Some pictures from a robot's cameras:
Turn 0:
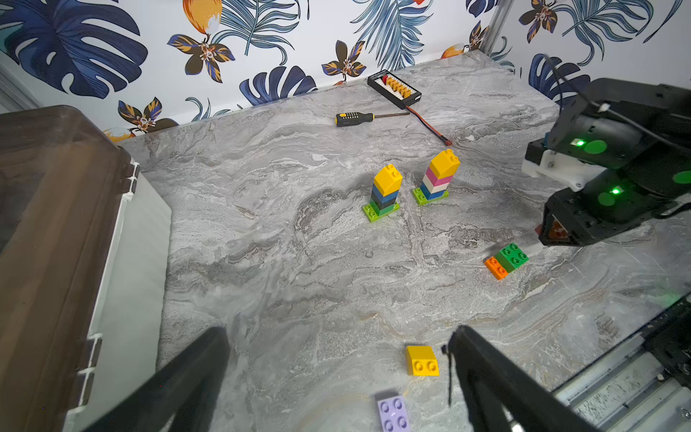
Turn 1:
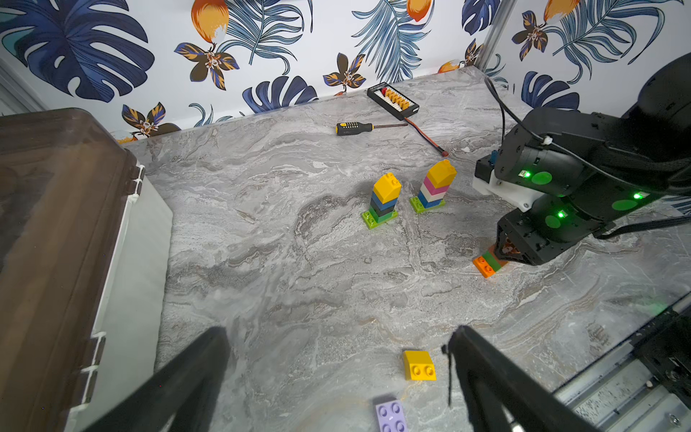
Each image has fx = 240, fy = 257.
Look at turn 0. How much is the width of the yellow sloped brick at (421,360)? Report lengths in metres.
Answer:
0.038 meters
